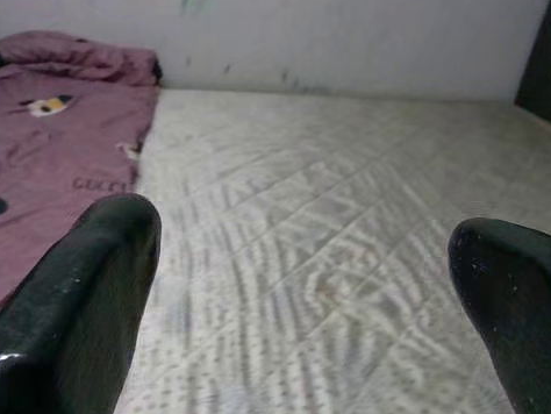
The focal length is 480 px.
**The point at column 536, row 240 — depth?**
Approx. 8.2 cm

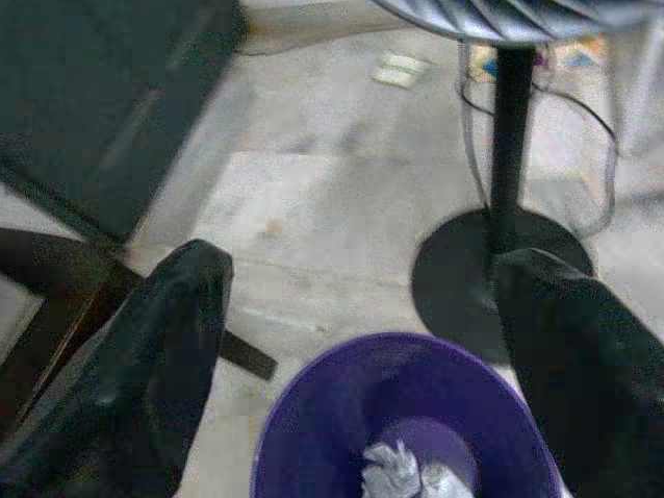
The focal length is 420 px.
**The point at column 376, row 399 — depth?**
Approx. 55.6 cm

